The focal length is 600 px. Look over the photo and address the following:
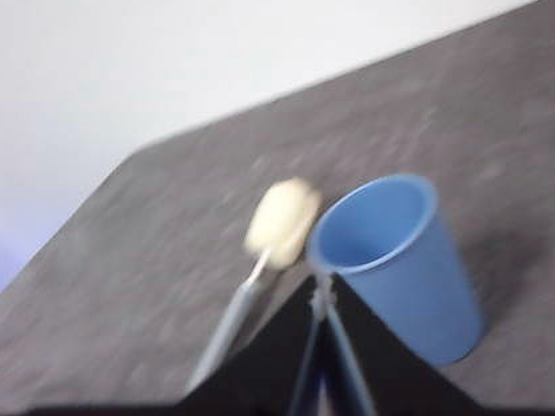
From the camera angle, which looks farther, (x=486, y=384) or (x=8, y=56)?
(x=8, y=56)

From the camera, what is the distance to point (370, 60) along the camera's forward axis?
841mm

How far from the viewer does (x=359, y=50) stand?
0.84 metres

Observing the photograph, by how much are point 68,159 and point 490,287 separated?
3.218ft

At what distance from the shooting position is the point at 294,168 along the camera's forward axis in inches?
28.25

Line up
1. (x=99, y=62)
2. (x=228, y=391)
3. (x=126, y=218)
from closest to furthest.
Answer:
(x=228, y=391), (x=126, y=218), (x=99, y=62)

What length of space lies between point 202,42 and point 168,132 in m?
0.21

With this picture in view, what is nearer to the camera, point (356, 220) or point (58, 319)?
point (356, 220)

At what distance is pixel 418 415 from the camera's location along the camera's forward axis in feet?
0.20

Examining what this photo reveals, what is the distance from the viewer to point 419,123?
24.78 inches

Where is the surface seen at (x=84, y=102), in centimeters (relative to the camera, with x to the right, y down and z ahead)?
(-34.0, -18.9, 109.1)

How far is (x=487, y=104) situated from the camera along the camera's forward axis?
22.90 inches

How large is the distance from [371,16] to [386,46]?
4.7cm

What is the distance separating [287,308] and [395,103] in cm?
61.7

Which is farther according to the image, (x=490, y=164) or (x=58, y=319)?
(x=58, y=319)

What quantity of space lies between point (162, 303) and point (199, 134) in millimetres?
437

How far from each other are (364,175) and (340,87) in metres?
0.26

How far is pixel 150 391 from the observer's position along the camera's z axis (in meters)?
0.55

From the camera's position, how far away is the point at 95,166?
3.913 ft

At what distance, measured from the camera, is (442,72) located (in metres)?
0.69

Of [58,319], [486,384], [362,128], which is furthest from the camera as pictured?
[58,319]

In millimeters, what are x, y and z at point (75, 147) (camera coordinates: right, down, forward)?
(-382, -117, 1175)

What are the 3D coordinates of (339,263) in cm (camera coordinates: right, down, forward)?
(4.0, 3.5, 38.3)
